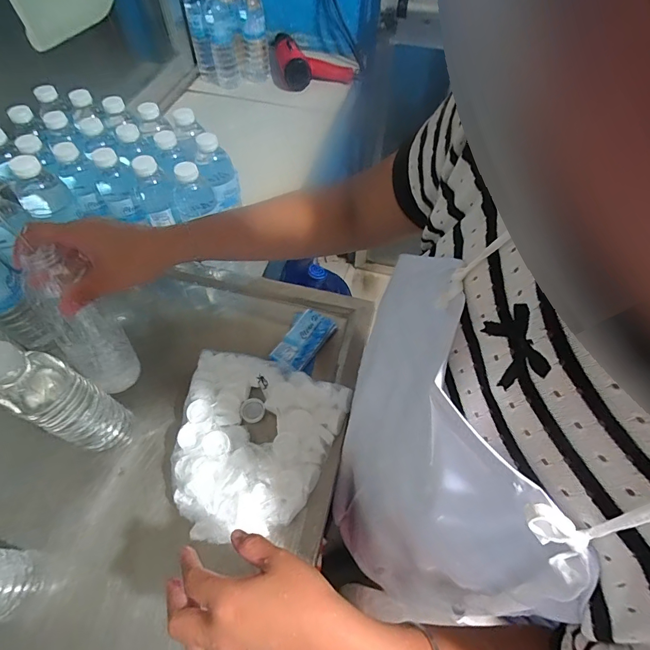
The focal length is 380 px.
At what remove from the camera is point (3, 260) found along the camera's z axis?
48.3 cm

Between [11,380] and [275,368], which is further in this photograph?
[275,368]

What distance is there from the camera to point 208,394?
1.585 feet

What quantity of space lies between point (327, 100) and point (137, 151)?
636 mm

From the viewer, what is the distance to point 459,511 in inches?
8.62

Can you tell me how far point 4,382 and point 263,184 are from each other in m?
0.993

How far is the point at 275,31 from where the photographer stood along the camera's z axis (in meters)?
1.000

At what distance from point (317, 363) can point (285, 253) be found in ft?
0.585

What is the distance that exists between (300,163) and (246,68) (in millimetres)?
284

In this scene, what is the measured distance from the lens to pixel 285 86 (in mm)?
983

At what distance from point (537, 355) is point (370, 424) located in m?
0.187

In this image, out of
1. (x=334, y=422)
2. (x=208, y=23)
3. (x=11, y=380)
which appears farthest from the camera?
(x=208, y=23)

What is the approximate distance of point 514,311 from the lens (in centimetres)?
21.3

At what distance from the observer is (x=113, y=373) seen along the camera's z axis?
0.449 m

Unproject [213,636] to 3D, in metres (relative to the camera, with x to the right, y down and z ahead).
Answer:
(-0.074, 0.206, 0.253)

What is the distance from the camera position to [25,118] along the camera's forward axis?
59.1 cm

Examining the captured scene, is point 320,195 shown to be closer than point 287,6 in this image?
Yes

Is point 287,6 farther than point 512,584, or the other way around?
point 287,6

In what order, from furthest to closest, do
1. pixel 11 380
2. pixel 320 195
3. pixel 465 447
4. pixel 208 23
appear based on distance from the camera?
pixel 208 23 > pixel 320 195 > pixel 11 380 > pixel 465 447

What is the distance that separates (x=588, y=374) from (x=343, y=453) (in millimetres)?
354

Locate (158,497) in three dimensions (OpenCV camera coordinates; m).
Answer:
(-0.202, 0.209, 0.463)

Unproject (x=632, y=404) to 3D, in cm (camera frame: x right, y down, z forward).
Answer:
(13.1, 3.4, 16.3)

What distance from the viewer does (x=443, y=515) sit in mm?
228
